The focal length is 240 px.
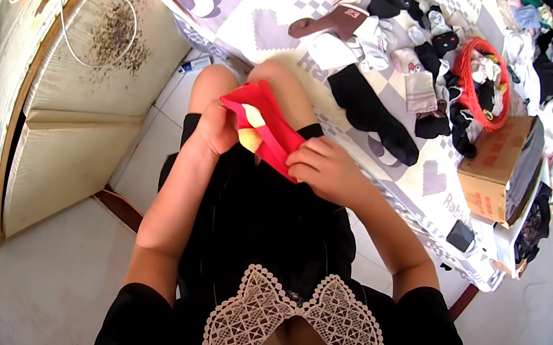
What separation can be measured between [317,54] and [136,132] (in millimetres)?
735

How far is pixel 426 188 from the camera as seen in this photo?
557 millimetres

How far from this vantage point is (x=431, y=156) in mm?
541

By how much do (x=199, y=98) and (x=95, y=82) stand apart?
0.273 m

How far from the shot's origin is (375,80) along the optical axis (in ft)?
1.579

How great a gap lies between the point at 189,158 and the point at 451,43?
729 mm

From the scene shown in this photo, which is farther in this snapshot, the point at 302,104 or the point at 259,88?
the point at 302,104

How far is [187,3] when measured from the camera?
1.329ft

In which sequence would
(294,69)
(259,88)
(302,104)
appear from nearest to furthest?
(259,88) < (302,104) < (294,69)

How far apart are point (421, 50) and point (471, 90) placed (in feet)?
0.609

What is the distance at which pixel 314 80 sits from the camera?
0.478m

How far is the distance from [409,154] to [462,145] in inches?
9.11

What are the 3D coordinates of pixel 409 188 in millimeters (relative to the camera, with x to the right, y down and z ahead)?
(353, 52, 559)

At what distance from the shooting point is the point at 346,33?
16.78 inches

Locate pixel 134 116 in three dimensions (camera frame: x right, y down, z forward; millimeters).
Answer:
(-504, -189, 712)

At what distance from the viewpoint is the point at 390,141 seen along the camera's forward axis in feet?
1.673

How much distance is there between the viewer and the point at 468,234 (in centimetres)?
63.7

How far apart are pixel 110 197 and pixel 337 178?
985mm

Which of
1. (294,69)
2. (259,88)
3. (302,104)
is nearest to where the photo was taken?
(259,88)

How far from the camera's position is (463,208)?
588mm

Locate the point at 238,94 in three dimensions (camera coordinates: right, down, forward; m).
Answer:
(-0.059, -0.123, 0.356)

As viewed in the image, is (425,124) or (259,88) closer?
(259,88)
